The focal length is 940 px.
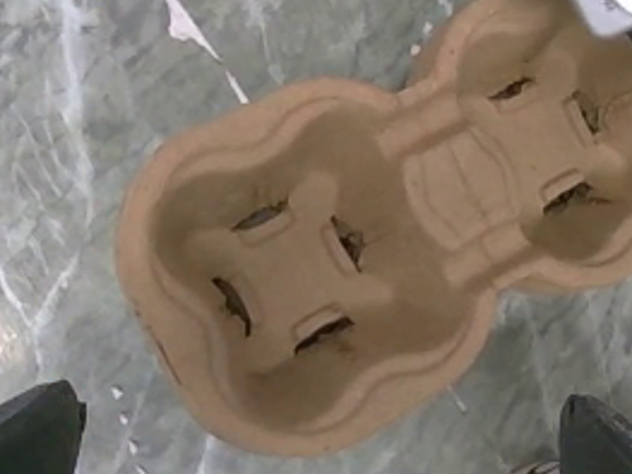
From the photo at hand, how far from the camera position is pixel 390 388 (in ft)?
0.932

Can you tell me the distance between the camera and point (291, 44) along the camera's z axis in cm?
36.4

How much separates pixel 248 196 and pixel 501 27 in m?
0.100

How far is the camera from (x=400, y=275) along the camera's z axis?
0.321 meters

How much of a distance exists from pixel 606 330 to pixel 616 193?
0.068 m

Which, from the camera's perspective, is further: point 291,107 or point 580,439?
point 291,107

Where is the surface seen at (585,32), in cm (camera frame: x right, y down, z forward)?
(10.0, -7.6, 35.2)

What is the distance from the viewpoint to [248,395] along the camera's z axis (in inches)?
11.27

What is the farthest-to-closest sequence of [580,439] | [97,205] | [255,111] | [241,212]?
[97,205], [241,212], [255,111], [580,439]

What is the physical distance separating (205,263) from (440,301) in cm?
7.9

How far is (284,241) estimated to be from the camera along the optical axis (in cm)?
32.4

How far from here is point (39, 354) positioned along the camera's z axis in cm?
32.9

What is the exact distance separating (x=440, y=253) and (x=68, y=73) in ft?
0.488

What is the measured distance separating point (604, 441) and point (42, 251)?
0.252 metres

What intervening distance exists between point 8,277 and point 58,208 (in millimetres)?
30

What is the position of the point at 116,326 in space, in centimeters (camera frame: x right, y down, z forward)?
(-7.1, 3.2, 33.6)

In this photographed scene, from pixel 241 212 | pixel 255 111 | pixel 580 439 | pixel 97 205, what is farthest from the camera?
pixel 97 205

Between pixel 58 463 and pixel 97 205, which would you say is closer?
pixel 58 463

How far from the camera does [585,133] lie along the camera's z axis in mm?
357

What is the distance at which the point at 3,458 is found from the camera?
0.394 ft

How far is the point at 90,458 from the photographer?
0.329 metres

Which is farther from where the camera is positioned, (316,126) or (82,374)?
(82,374)

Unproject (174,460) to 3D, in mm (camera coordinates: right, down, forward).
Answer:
(-51, 80, 336)
